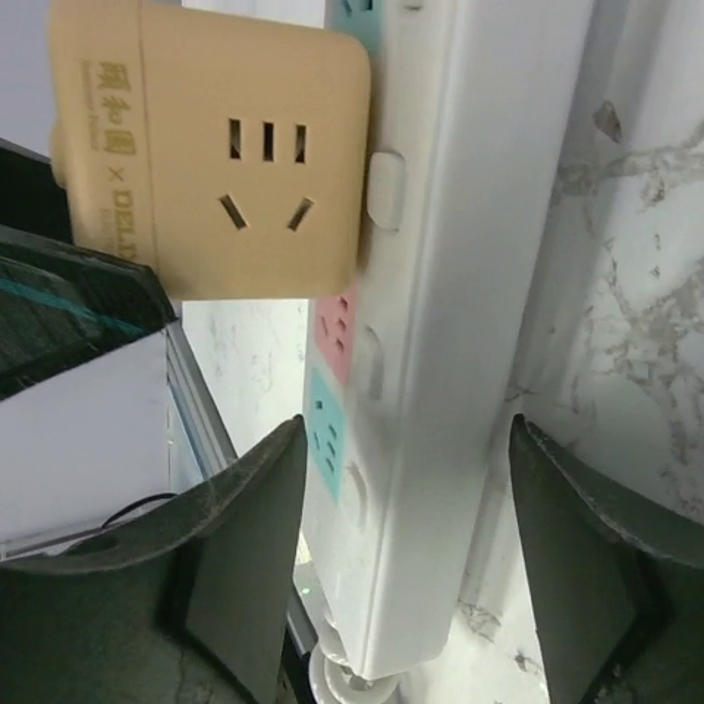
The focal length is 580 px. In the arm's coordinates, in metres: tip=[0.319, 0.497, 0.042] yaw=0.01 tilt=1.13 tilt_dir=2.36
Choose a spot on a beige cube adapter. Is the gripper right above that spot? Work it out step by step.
Beige cube adapter: at (209, 138)
Going straight down, the gripper lands at: (409, 433)
Gap right in the image: about 0.007 m (measured parallel to the ground, though from here the point appears left of the landing spot)
Gap up in the image: about 0.067 m
Image right, in the arm's axes = (cos(yaw), sin(yaw)) = (cos(0.01), sin(0.01)) = (1.000, 0.010)
Image up, in the arm's axes = (-sin(yaw), cos(yaw)) = (-0.010, 1.000)
Move = gap right * image right + gap up * image up = 0.007 * (1.000, 0.010) + 0.067 * (-0.010, 1.000) = (0.006, 0.067) m
New position = tip + move = (0.319, 0.497) + (0.006, 0.067) = (0.325, 0.564) m
Length of the move = sqrt(0.006^2 + 0.067^2) = 0.067 m
Lined up (within 0.02 m)? 0.067 >= 0.02, so no
